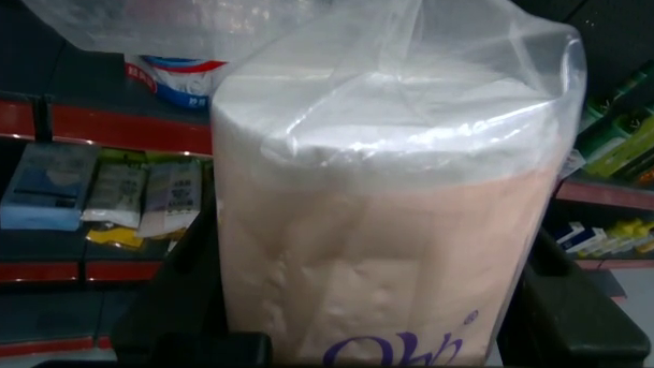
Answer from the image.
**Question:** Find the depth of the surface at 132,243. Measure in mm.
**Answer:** 707

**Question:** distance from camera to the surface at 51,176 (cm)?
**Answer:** 67.8

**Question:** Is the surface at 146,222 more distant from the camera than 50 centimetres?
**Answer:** yes

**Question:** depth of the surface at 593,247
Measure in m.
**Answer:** 1.269

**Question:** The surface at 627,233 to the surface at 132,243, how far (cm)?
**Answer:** 150.1

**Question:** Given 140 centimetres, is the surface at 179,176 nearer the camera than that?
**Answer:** yes

